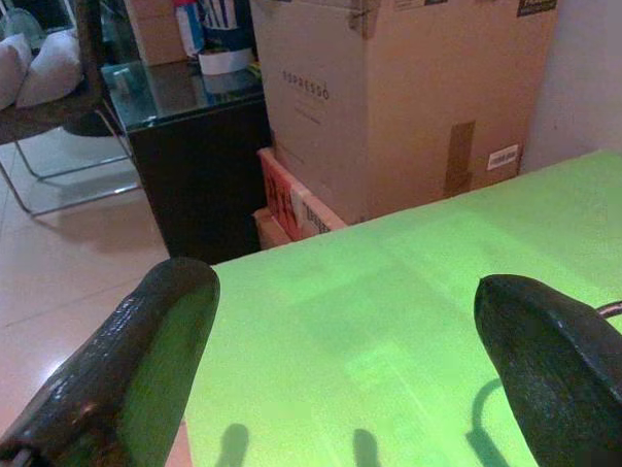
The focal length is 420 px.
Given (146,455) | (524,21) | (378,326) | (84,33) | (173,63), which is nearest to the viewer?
(146,455)

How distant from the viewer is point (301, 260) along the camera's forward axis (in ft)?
1.353

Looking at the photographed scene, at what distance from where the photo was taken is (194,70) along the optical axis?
99.1cm

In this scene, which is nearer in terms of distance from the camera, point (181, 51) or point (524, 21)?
point (524, 21)

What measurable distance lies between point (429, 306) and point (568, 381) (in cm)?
29.4

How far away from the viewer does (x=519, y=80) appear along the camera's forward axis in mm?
576

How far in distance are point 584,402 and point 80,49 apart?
1.543 m

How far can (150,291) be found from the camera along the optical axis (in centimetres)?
7.8

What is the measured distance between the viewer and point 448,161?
1.926ft

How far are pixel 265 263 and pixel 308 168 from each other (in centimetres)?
31.7

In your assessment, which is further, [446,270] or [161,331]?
[446,270]

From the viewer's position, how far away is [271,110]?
76.5cm

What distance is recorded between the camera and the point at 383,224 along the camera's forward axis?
1.497 feet

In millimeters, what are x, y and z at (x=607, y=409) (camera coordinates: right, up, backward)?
(42, -25, -58)

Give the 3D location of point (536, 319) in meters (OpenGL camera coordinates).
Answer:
(0.041, -0.016, -0.075)

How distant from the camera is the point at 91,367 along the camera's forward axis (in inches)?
2.42

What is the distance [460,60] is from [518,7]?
9.9 cm

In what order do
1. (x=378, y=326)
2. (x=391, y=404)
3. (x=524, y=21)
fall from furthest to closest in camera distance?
(x=524, y=21) → (x=378, y=326) → (x=391, y=404)

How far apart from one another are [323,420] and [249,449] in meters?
0.050

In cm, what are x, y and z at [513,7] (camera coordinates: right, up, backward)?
(24.9, 27.7, -50.8)

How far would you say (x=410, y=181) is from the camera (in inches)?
22.53

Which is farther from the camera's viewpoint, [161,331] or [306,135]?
[306,135]

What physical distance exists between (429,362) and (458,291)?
0.087 metres
